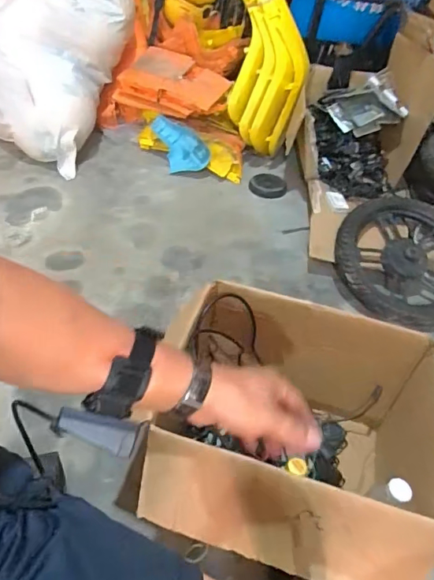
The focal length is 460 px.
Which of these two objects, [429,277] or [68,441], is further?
[429,277]

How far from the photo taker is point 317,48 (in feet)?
6.526

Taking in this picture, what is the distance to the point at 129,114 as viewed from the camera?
1.716 metres

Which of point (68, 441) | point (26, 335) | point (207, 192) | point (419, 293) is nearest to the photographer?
point (26, 335)

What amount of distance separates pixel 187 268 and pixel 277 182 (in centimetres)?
52.6

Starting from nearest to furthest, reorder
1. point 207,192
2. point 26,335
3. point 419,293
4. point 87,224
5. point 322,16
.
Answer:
point 26,335, point 419,293, point 87,224, point 207,192, point 322,16

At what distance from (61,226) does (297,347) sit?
87.8 cm

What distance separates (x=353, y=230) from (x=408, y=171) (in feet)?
1.120

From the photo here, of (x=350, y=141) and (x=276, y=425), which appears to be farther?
(x=350, y=141)

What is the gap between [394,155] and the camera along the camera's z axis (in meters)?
1.468

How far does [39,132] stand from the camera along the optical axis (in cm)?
147.1

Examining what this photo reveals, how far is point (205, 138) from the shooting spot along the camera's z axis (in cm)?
162.2

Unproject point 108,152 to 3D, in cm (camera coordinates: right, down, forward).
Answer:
(-43.1, -54.5, 176.7)

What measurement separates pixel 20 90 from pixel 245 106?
0.766 metres

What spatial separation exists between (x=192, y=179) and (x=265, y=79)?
426mm

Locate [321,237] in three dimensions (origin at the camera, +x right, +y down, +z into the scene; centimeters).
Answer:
(29.5, -15.1, 128.8)

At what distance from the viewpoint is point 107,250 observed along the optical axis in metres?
1.319

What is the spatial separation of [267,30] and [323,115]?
34.5 centimetres

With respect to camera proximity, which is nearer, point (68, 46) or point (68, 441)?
point (68, 441)

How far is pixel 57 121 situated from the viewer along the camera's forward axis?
1.445 metres

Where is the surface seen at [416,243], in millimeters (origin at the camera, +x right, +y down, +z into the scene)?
(541, -129, 1249)

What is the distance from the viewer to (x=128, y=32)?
1.536 metres

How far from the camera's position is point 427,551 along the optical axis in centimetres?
58.2
